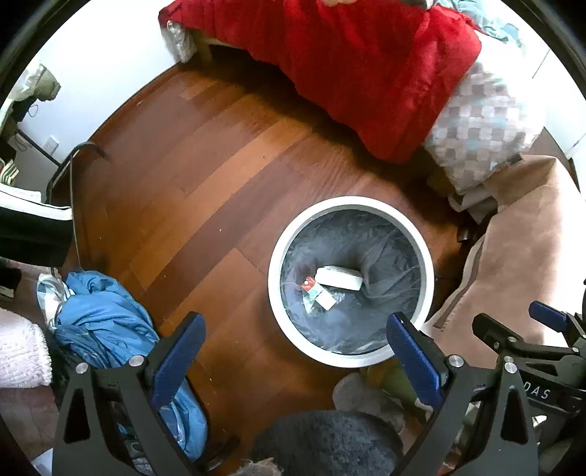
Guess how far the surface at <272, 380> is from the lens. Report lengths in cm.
approx. 49.4cm

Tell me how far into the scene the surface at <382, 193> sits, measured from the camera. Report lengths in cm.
approx. 61.5cm

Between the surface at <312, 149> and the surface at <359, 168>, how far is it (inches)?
approx. 6.1in

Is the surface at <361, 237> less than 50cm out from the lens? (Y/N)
Y

